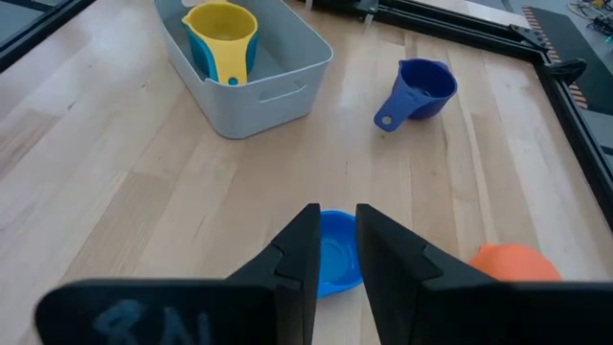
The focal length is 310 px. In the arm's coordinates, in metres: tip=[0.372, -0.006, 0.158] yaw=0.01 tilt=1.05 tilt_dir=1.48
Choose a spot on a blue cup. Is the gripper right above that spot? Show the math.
Blue cup: pixel (333, 251)
Going straight down, the gripper lands at: (278, 333)
Offset right in the image: about 0.043 m
Offset up in the image: about 0.064 m
Image right, in the arm's axes = (cos(yaw), sin(yaw)) = (cos(0.01), sin(0.01)) = (1.000, 0.010)
Image up, in the arm's axes = (-sin(yaw), cos(yaw)) = (-0.010, 1.000)
Move = offset right * image right + offset up * image up = 0.043 * (1.000, 0.010) + 0.064 * (-0.010, 1.000) = (0.042, 0.064) m
Goal = tip + move = (0.372, -0.006) + (0.042, 0.064) = (0.414, 0.058) m
Length of the move = sqrt(0.042^2 + 0.064^2) = 0.077 m
Lined up (within 0.02 m)? 0.077 >= 0.02, so no
